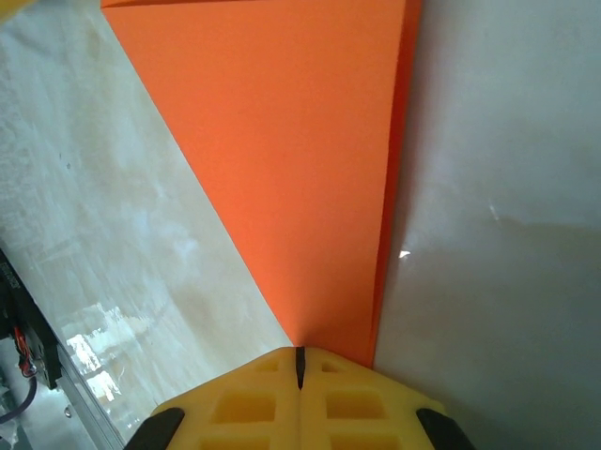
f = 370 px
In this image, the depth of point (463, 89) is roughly 0.05 meters.
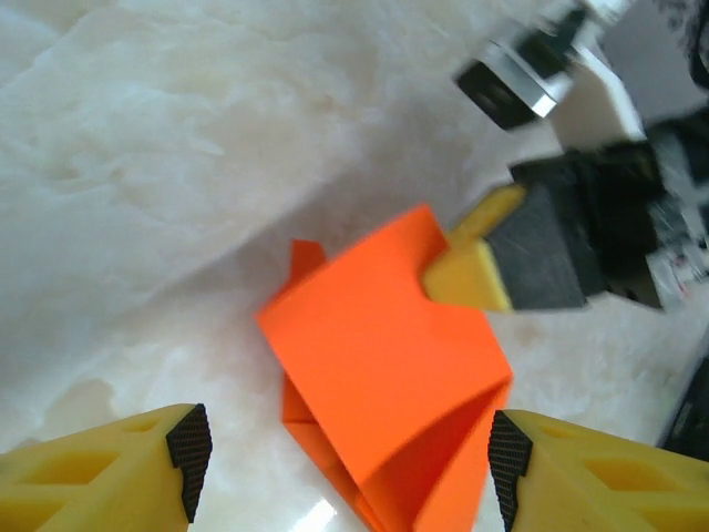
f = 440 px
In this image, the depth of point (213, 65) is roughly 0.24 meters.
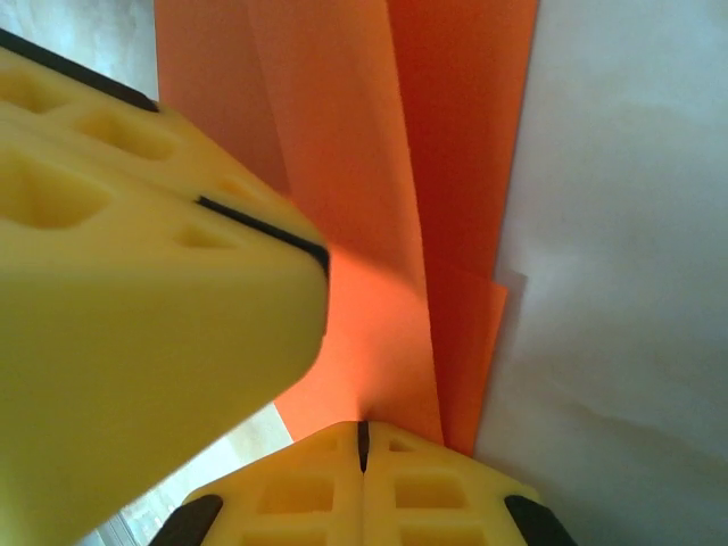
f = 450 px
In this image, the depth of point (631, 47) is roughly 0.05 meters.
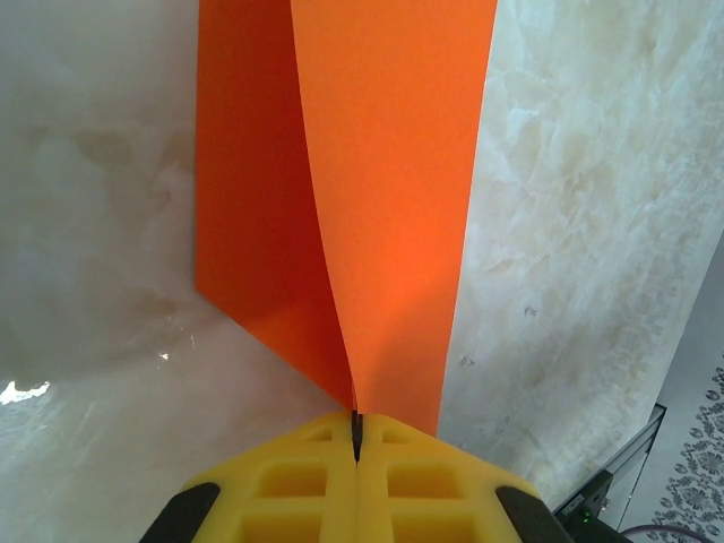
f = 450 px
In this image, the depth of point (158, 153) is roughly 0.09 meters.
